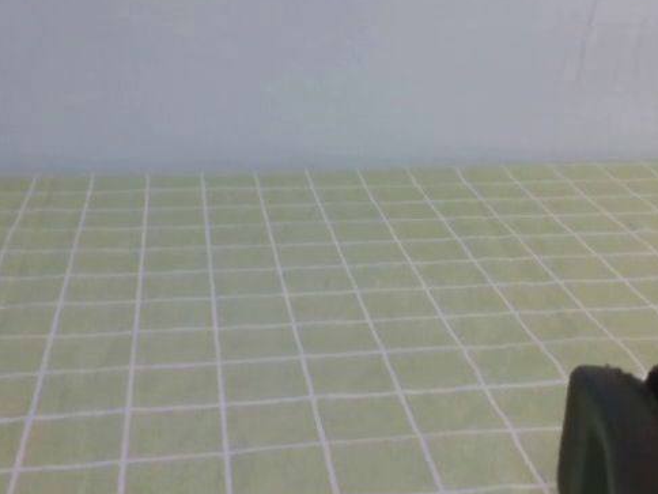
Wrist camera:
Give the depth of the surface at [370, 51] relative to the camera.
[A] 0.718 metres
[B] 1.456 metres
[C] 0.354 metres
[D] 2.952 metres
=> [A]
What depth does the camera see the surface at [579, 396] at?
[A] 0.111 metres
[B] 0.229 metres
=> [A]
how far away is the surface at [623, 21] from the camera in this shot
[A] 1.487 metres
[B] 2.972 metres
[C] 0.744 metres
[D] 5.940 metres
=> [C]
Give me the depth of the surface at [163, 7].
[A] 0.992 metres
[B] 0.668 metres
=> [B]
